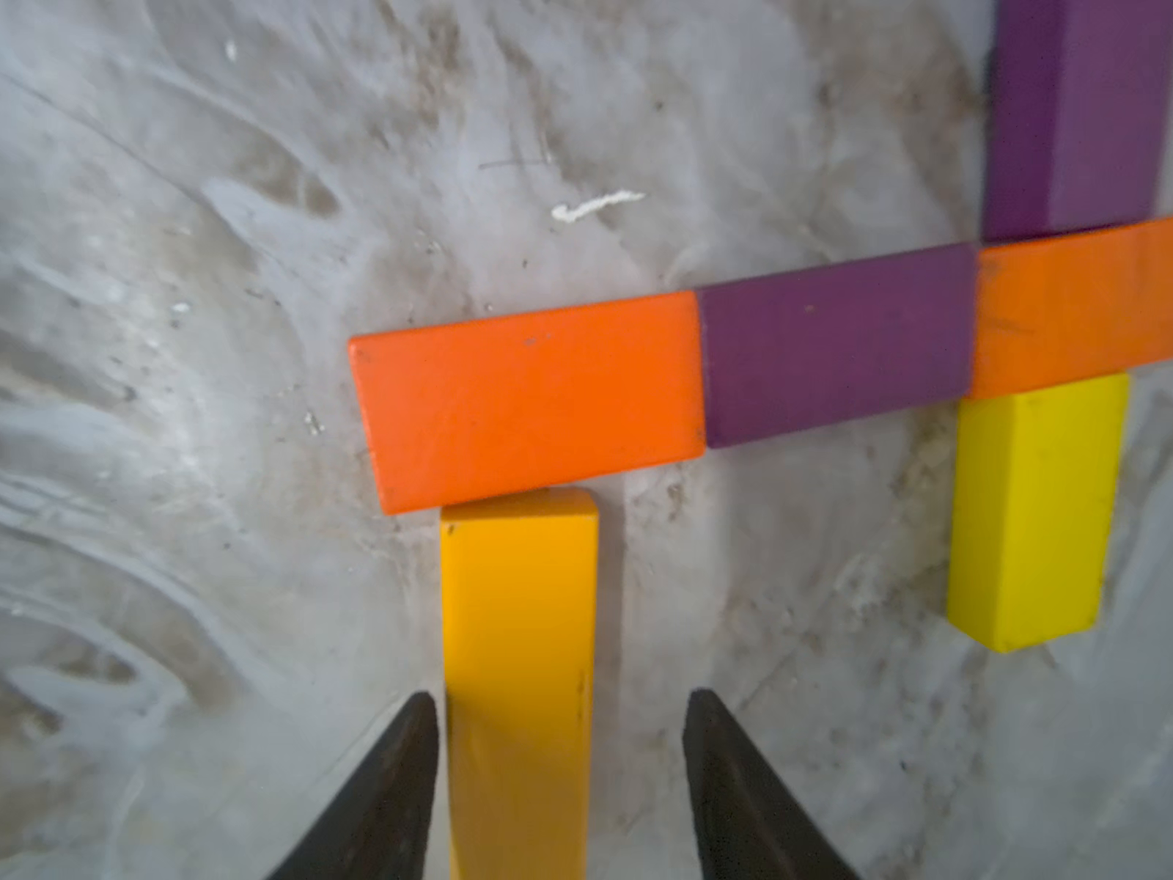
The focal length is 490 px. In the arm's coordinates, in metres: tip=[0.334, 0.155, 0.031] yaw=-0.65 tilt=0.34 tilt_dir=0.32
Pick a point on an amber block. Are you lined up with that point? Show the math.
Amber block: at (517, 647)
Spot straight below the gripper: (563, 702)
Offset right in the picture ≈ -0.009 m
Offset up in the picture ≈ 0.012 m
Picture right, in the arm's axes = (cos(yaw), sin(yaw)) = (cos(-0.65), sin(-0.65)) = (0.796, -0.605)
Picture up, in the arm's axes = (-sin(yaw), cos(yaw)) = (0.605, 0.796)
Move = offset right · picture right + offset up · picture up = -0.009 · (0.796, -0.605) + 0.012 · (0.605, 0.796) = (0.000, 0.015) m
New position = tip + move = (0.334, 0.155) + (0.000, 0.015) = (0.334, 0.170) m
Length of the move = √(0.000² + 0.015²) = 0.015 m
Lined up (within 0.02 m)? 0.015 < 0.02, so yes
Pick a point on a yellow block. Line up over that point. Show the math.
Yellow block: at (1035, 510)
Spot straight below the gripper: (563, 702)
Offset right in the picture ≈ 0.109 m
Offset up in the picture ≈ 0.032 m
Picture right, in the arm's axes = (cos(yaw), sin(yaw)) = (cos(-0.65), sin(-0.65)) = (0.796, -0.605)
Picture up, in the arm's axes = (-sin(yaw), cos(yaw)) = (0.605, 0.796)
Move = offset right · picture right + offset up · picture up = 0.109 · (0.796, -0.605) + 0.032 · (0.605, 0.796) = (0.106, -0.040) m
New position = tip + move = (0.334, 0.155) + (0.106, -0.040) = (0.440, 0.115) m
Length of the move = √(0.106² + (-0.040)²) = 0.113 m
Lined up before moving (within 0.02 m)? 0.113 ≥ 0.02, so no
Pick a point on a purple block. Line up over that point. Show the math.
Purple block: at (1082, 105)
Spot straight below the gripper: (563, 702)
Offset right in the picture ≈ 0.098 m
Offset up in the picture ≈ 0.107 m
Picture right, in the arm's axes = (cos(yaw), sin(yaw)) = (cos(-0.65), sin(-0.65)) = (0.796, -0.605)
Picture up, in the arm's axes = (-sin(yaw), cos(yaw)) = (0.605, 0.796)
Move = offset right · picture right + offset up · picture up = 0.098 · (0.796, -0.605) + 0.107 · (0.605, 0.796) = (0.143, 0.026) m
New position = tip + move = (0.334, 0.155) + (0.143, 0.026) = (0.477, 0.181) m
Length of the move = √(0.143² + 0.026²) = 0.145 m
Lined up before moving (within 0.02 m)? 0.145 ≥ 0.02, so no
